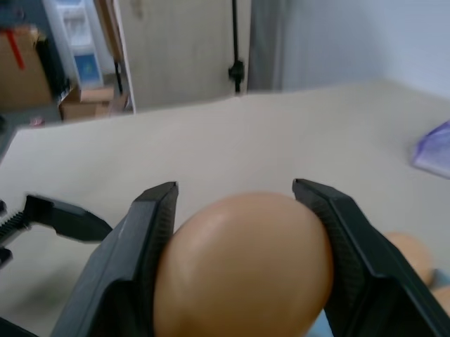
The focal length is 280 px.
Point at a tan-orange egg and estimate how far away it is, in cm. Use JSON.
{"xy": [246, 269], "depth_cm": 6.0}
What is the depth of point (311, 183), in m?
0.091
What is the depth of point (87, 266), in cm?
6.0
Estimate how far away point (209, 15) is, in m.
0.820
